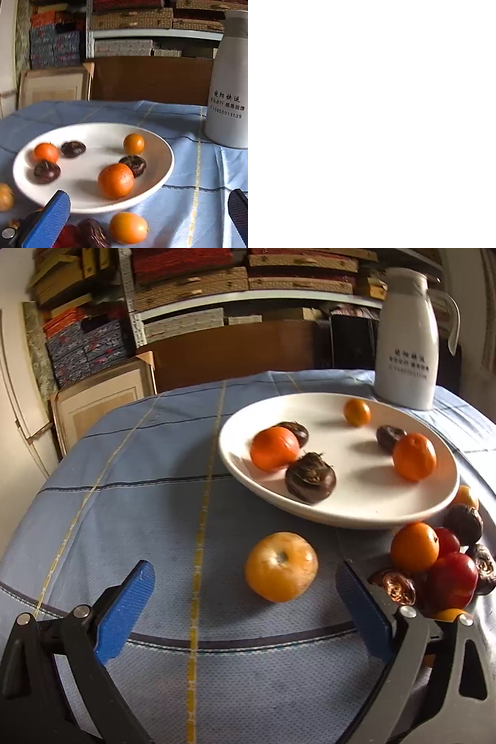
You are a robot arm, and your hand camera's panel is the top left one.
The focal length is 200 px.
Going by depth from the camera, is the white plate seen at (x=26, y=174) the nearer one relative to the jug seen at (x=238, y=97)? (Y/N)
Y.
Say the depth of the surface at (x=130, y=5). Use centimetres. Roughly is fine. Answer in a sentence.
The distance between the lens and the surface at (x=130, y=5) is 104 cm.
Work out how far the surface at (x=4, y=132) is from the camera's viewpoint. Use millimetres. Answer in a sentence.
The depth of the surface at (x=4, y=132) is 480 mm.
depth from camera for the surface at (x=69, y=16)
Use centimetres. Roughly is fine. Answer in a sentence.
The surface at (x=69, y=16) lies at roughly 153 cm from the camera.
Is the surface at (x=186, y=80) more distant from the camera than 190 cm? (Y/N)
N.
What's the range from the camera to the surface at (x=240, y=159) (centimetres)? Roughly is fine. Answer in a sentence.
Relative to the camera, the surface at (x=240, y=159) sits at a depth of 33 cm.
